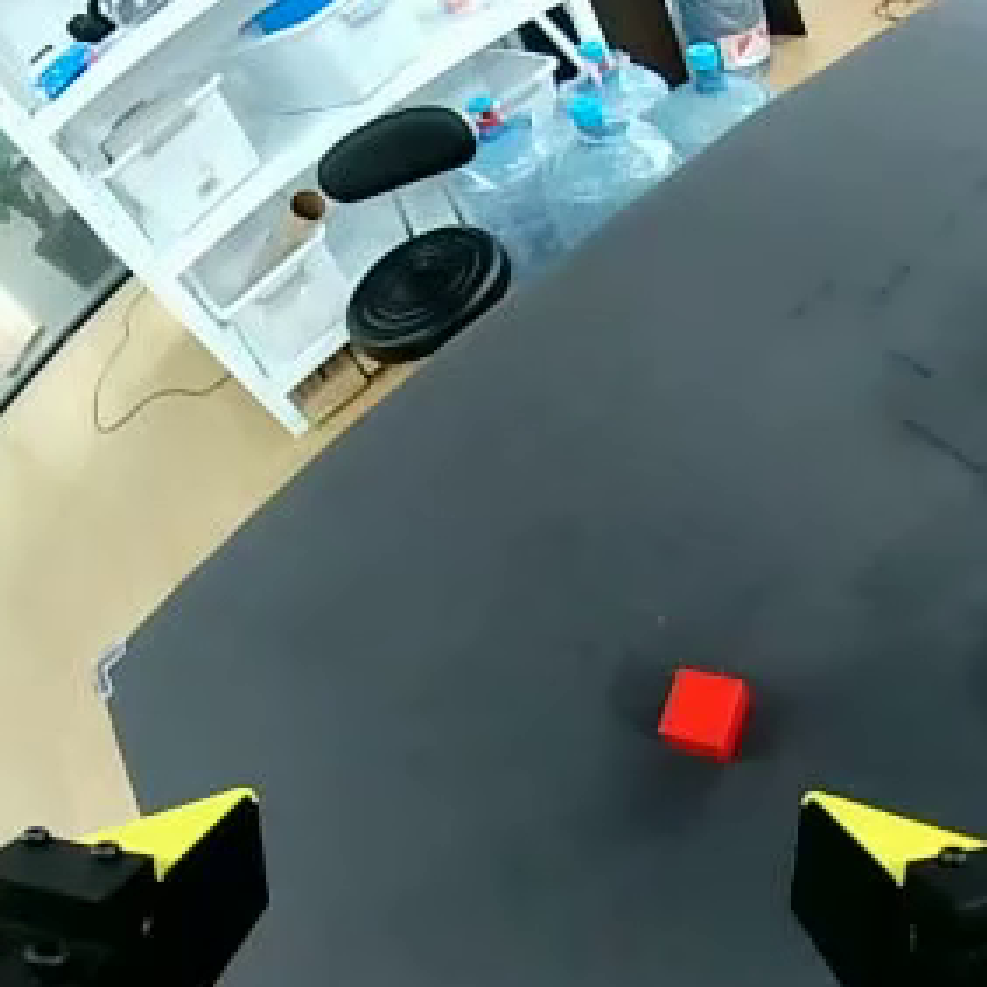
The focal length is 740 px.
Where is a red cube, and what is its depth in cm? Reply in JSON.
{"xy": [705, 712], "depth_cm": 30.0}
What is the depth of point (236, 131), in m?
1.221
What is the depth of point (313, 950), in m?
0.334
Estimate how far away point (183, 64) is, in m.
1.329
